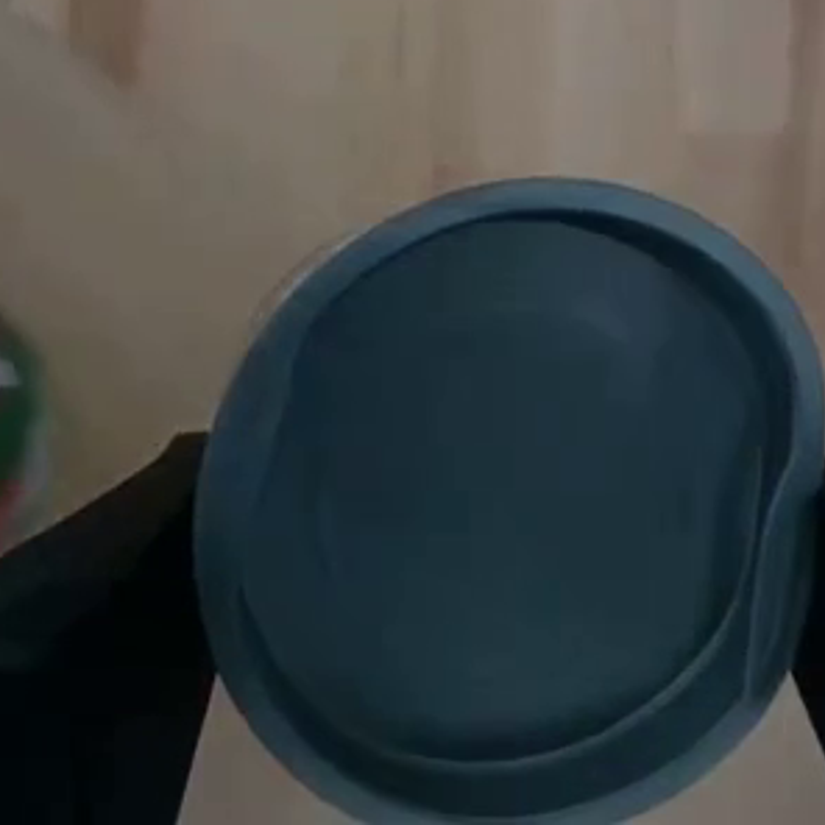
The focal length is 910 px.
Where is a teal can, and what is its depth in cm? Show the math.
Location: (508, 491)
Edge pixels: (196, 501), (812, 501)
Span in the image = 812 - 196 = 616 px
Physical span: about 6.1 cm
Depth = focal length * physical span / span in the image = 910 * 6.1 / 616 = 9.0 cm
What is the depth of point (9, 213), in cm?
18.2
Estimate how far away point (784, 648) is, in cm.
9.0
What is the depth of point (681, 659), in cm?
9.3
